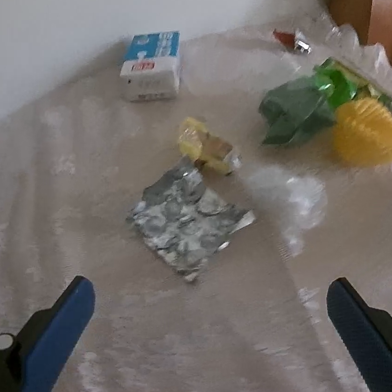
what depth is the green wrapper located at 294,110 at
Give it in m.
The camera is 0.24 m from the green wrapper located at 294,110.

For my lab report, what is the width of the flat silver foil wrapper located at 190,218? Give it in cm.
Close to 7 cm.

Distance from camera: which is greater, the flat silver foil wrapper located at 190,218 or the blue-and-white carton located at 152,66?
The blue-and-white carton is further away.

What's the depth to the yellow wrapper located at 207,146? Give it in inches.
The depth is 10 in.

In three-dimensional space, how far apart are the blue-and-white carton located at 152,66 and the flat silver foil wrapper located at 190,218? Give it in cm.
18 cm

